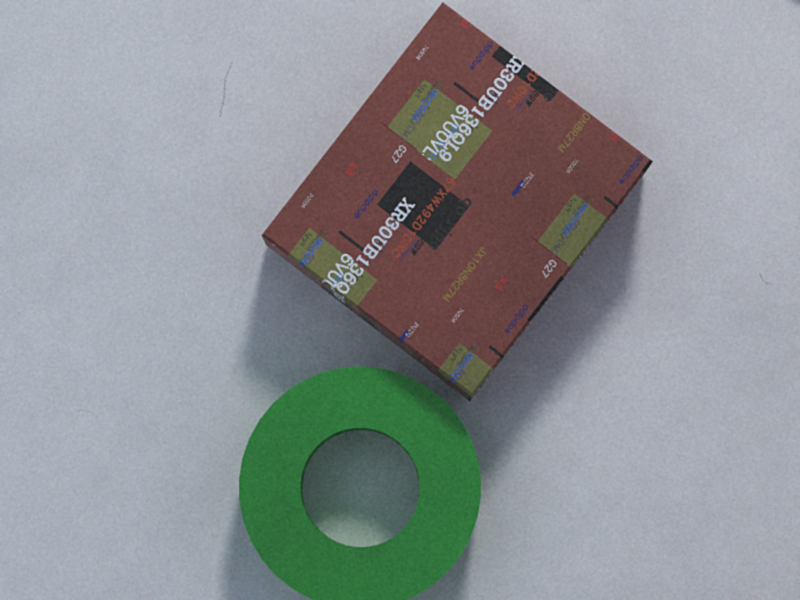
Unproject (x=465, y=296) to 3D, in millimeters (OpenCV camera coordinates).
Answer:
(17, -1, 734)

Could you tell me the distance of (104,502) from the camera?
0.758 metres

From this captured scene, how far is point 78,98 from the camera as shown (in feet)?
2.516

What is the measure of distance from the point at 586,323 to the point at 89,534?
148mm

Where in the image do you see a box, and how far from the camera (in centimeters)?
(456, 201), 73.6 centimeters

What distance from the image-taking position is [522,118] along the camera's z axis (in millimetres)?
738

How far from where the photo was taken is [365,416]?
74.0cm

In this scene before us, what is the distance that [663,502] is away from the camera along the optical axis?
0.757 meters

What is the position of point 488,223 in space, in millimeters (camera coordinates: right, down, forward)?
(24, -20, 736)

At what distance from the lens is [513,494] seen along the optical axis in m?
0.758

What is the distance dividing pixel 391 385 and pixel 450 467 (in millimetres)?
27

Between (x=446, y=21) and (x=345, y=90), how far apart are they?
1.64 inches

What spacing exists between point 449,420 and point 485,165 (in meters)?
0.069

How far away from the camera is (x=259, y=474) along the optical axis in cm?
73.9

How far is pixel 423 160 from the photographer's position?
737 millimetres
